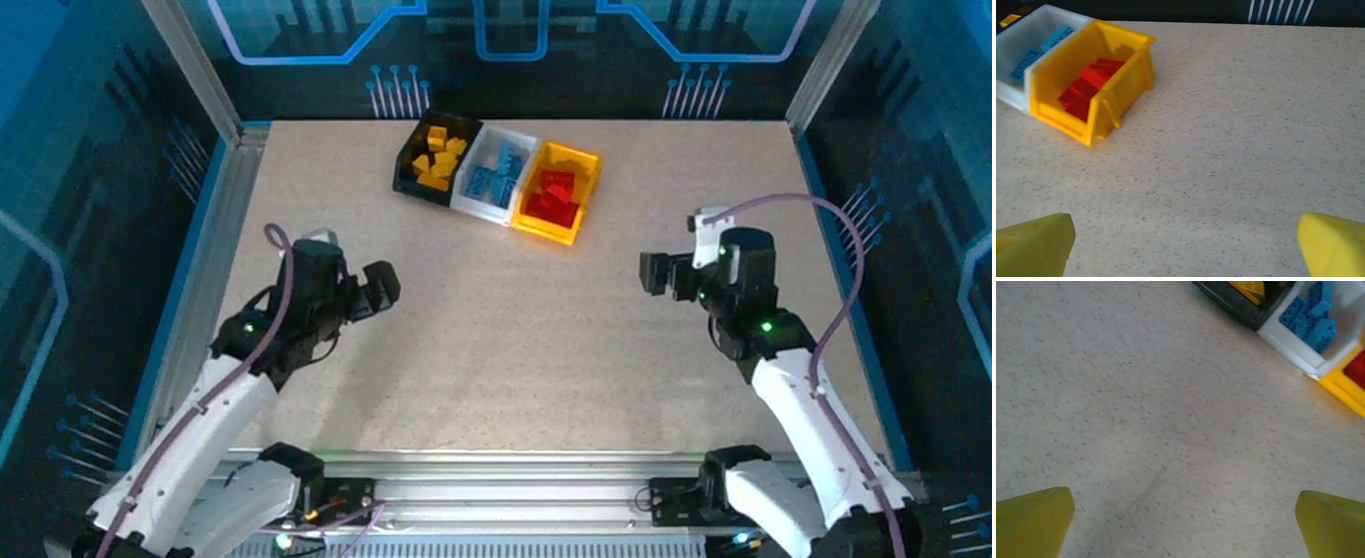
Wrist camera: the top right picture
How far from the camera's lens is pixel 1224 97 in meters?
0.366

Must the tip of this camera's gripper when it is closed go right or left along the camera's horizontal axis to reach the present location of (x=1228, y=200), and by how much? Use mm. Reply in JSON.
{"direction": "right", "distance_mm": 57}

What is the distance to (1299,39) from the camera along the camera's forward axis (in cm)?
43.2

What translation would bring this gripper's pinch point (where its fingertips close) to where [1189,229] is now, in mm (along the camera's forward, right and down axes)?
(170, 8, 69)

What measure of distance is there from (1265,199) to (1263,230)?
0.038 meters

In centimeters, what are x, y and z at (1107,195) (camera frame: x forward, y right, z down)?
(29.1, -9.5, 7.0)

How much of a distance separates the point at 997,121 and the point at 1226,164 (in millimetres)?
374

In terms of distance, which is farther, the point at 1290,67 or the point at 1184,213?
the point at 1290,67

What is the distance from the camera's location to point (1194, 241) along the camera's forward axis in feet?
0.839

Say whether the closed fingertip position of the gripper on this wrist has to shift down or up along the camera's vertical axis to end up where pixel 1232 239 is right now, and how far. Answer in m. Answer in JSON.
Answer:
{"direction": "down", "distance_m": 0.077}

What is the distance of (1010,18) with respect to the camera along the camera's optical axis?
0.452 meters

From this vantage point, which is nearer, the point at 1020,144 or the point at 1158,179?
the point at 1158,179

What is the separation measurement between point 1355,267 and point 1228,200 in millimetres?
218

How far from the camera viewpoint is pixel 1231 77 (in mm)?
388

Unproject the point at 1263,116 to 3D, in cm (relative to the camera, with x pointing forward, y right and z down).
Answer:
(34.1, 12.5, -3.6)

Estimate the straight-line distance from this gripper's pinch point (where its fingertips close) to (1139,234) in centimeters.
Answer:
19.3

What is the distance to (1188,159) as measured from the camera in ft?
1.021

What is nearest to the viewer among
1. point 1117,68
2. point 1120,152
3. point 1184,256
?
point 1184,256

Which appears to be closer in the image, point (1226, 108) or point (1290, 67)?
point (1226, 108)

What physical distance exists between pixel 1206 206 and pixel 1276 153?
12.1 cm

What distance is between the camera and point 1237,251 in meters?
0.248

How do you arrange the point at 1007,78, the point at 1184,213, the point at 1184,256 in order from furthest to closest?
the point at 1007,78 → the point at 1184,213 → the point at 1184,256

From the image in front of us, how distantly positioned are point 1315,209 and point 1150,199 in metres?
0.200

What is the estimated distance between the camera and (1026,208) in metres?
0.288

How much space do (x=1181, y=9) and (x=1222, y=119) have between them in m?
0.286

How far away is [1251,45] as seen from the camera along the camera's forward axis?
0.430 metres

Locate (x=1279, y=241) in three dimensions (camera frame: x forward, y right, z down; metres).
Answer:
(0.251, 0.110, 0.113)
